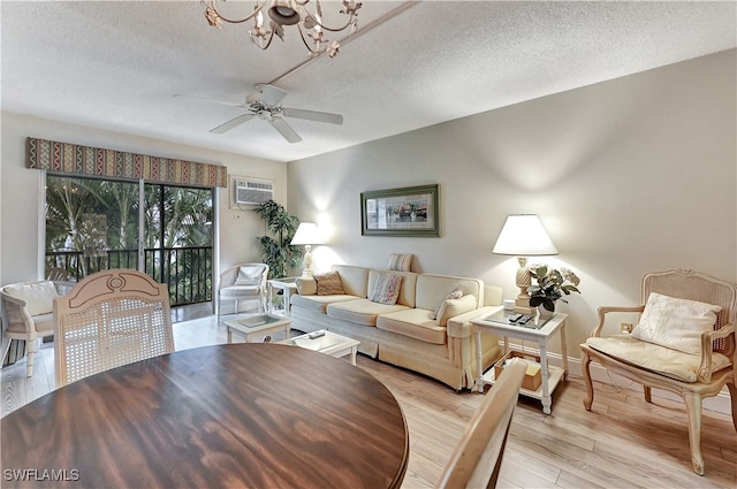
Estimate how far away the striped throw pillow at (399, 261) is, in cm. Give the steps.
Edge pixels: (387, 262), (412, 262)
Physical size ≈ 29.3 cm
Apparent size = 412 − 387 = 25 px
Focal length ≈ 330 px
Distance = focal length × physical size / apparent size = 330 × 29.3 / 25 = 386.8 cm
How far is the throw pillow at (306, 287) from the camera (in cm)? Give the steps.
Edge pixels: (295, 286), (317, 286)
Physical size ≈ 27.0 cm
Apparent size = 317 − 295 = 22 px
Distance = focal length × physical size / apparent size = 330 × 27.0 / 22 = 405.0 cm
